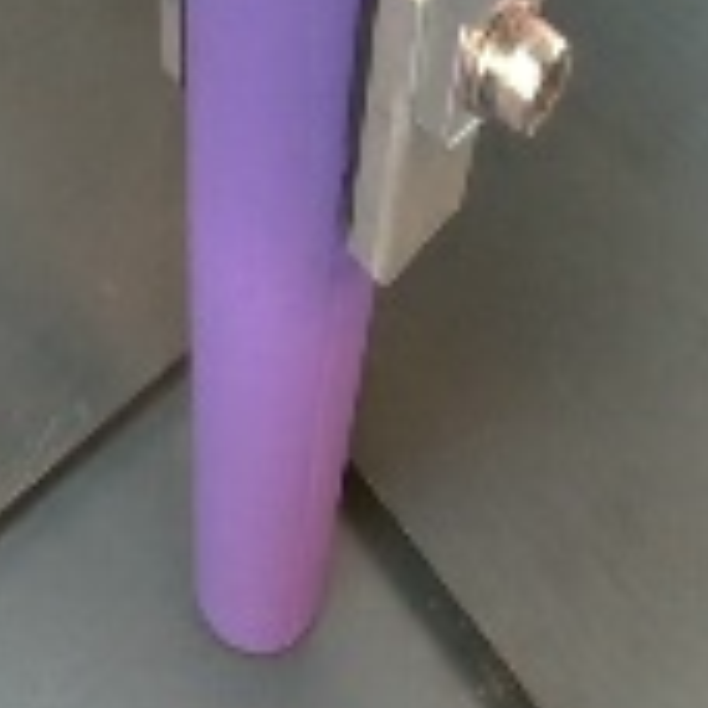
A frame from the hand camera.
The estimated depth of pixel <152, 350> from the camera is 0.251 metres.
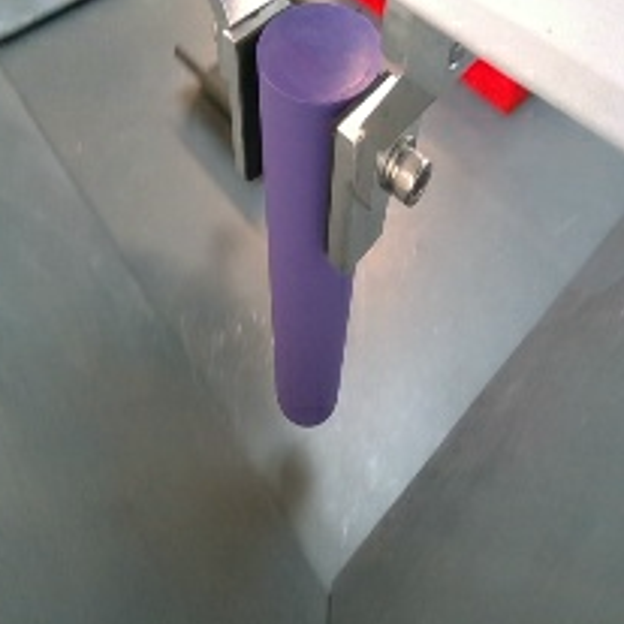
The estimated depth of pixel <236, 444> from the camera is 0.274 metres.
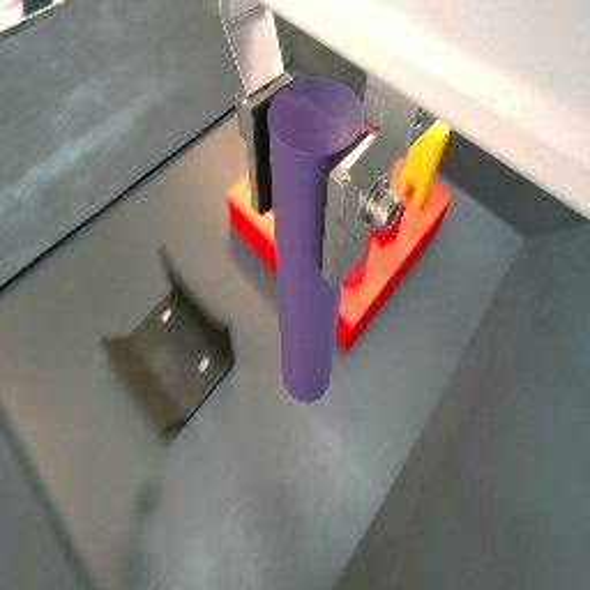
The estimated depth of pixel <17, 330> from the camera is 0.465 metres.
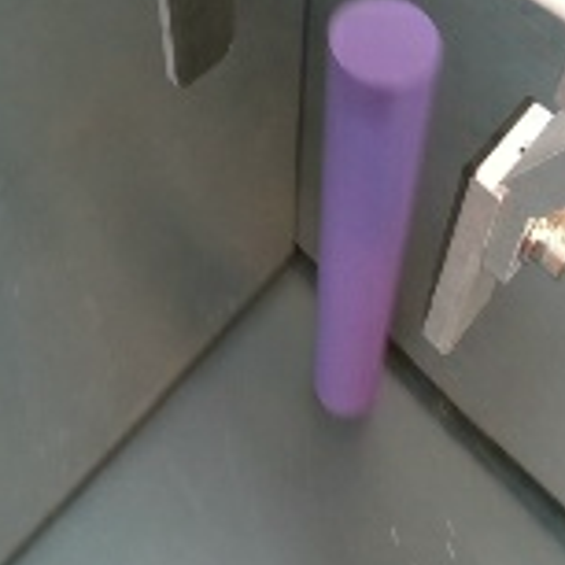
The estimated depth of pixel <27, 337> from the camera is 0.244 metres.
